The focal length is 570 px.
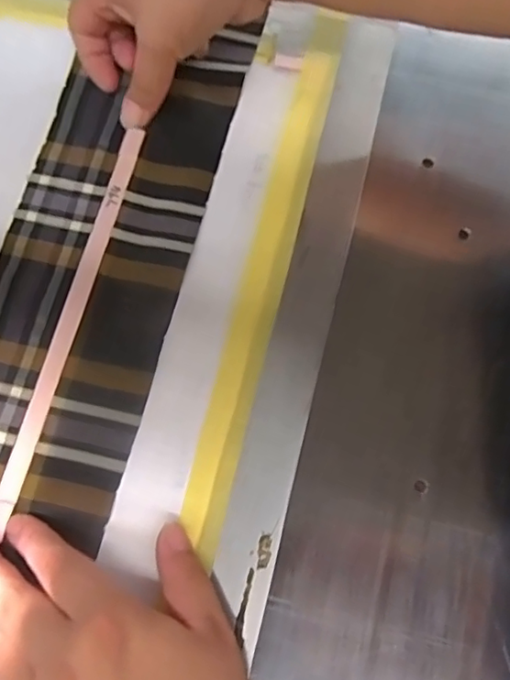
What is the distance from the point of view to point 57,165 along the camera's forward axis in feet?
1.228

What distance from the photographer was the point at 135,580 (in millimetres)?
277

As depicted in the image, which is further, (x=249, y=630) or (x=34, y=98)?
(x=34, y=98)

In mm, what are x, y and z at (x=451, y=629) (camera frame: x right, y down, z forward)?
(101, 149, 282)

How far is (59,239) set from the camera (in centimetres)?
35.7

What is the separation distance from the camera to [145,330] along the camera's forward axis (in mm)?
336

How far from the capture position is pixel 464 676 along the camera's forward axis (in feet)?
0.895

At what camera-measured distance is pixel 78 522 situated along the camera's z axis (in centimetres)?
28.8

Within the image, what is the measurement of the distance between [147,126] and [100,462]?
0.220 meters

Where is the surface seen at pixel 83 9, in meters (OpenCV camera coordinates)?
(-0.106, -0.198, 0.376)

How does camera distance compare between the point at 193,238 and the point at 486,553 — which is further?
the point at 193,238

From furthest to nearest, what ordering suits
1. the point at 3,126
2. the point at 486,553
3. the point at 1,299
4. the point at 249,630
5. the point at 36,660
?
the point at 3,126 > the point at 1,299 > the point at 486,553 > the point at 249,630 > the point at 36,660

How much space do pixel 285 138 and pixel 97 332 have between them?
17.8 centimetres

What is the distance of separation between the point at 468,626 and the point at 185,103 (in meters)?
0.361

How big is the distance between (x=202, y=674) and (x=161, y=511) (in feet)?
0.282

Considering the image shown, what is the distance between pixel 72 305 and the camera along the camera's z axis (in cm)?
33.8

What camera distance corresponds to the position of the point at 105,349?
0.329 metres

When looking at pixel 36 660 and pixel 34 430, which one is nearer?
pixel 36 660

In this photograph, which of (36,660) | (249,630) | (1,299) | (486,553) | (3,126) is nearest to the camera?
(36,660)

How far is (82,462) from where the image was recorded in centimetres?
30.3

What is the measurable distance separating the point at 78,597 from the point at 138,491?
0.067 m

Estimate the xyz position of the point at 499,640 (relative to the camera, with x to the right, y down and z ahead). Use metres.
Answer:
(0.125, 0.154, 0.282)

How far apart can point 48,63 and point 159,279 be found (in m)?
0.182
